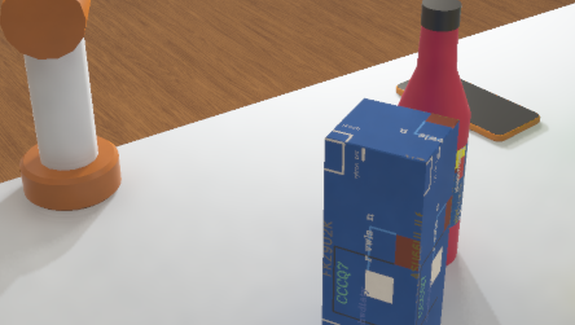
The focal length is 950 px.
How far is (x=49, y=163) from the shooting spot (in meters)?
0.88

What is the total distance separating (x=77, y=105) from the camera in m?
0.86

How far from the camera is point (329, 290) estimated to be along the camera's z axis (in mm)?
674

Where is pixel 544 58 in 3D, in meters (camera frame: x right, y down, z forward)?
(0.320, -0.129, 1.166)

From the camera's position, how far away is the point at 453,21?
70.7 cm

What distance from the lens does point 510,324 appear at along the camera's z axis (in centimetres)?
74.8

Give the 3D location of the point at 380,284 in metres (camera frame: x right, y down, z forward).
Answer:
(0.063, 0.083, 0.649)

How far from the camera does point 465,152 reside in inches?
30.12

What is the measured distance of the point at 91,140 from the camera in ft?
2.91

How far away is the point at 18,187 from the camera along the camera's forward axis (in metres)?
0.93

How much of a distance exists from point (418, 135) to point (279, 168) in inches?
13.80

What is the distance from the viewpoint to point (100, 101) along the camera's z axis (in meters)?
2.67

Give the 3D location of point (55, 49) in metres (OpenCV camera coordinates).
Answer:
(-0.197, -0.096, 0.810)
